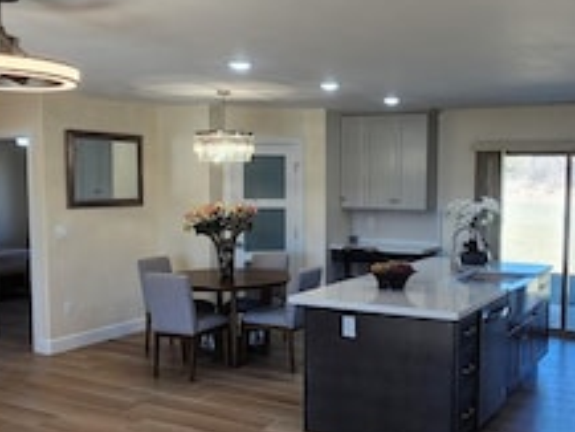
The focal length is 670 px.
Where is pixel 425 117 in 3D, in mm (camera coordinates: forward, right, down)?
(6837, 1443, -1018)

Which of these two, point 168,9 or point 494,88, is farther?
point 494,88

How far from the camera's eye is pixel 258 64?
4355mm

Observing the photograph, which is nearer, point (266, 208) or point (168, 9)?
point (168, 9)

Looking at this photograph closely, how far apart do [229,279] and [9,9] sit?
3144 millimetres

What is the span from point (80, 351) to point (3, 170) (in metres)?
4.03

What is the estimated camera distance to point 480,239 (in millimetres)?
4992

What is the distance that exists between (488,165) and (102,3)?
4834 millimetres

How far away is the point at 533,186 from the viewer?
6616mm

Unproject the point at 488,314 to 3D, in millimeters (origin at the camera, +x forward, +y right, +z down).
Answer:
(4048, 1246, 598)

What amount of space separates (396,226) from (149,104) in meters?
2.90

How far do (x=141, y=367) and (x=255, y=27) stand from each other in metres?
3.42

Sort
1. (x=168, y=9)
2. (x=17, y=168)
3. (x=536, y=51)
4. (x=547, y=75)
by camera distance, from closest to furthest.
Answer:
1. (x=168, y=9)
2. (x=536, y=51)
3. (x=547, y=75)
4. (x=17, y=168)

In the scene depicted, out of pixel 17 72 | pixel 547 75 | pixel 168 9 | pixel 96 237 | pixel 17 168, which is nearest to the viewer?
pixel 17 72

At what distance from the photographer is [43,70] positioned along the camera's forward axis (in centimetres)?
240

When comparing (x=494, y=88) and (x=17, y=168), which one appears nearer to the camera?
(x=494, y=88)

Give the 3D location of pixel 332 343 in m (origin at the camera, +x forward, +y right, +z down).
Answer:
(4.03, 0.28, 0.76)

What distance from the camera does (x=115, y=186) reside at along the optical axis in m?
6.62

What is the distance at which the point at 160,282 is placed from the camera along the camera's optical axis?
5266 millimetres

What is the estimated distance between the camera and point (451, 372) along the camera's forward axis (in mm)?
3642

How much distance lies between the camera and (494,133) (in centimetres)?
666

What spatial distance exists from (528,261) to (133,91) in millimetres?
4099

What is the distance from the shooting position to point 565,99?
19.5ft
